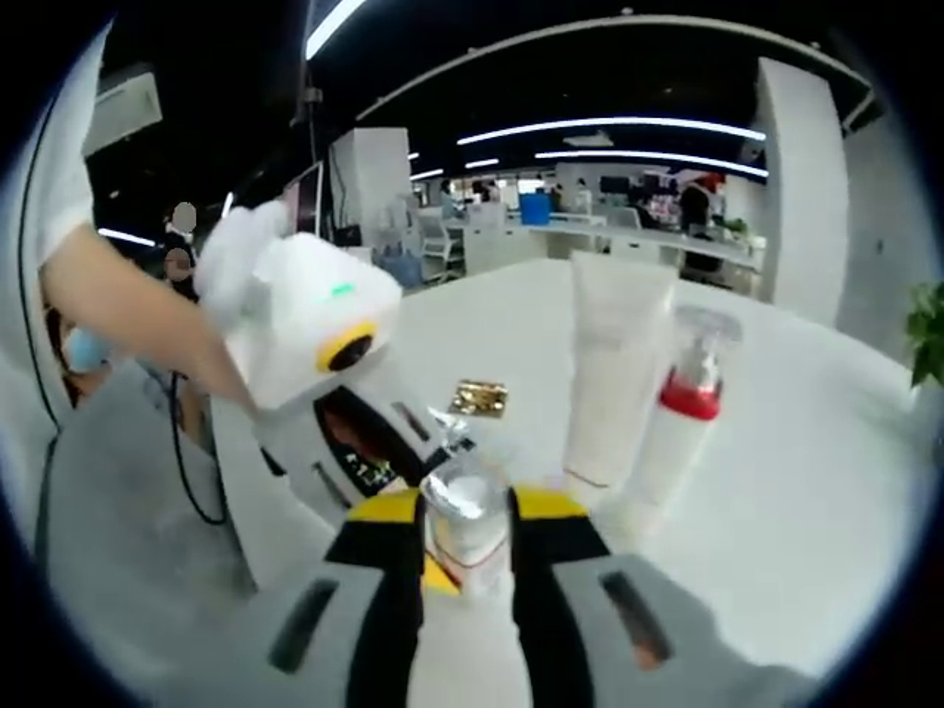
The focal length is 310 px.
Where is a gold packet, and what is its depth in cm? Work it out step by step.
Position in the image: (477, 397)
Opposite edges: (453, 395), (505, 402)
Size in the image = sqrt((505 - 453)^2 + (402 - 395)^2) = 52 px
Real size: about 6.3 cm
Depth = focal length * real size / size in the image = 310 * 6.3 / 52 = 37.6 cm
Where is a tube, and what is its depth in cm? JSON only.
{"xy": [621, 295], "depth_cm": 14.6}
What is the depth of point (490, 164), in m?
4.943
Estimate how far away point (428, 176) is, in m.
5.135
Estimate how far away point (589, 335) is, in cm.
16.5
